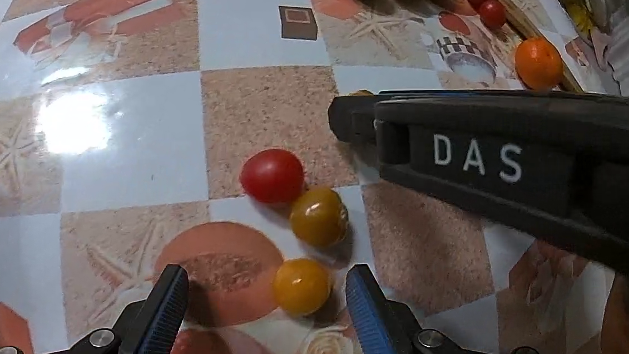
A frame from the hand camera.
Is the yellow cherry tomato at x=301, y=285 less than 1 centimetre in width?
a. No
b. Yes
a. No
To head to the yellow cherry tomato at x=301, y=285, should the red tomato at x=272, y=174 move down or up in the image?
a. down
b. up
a. down
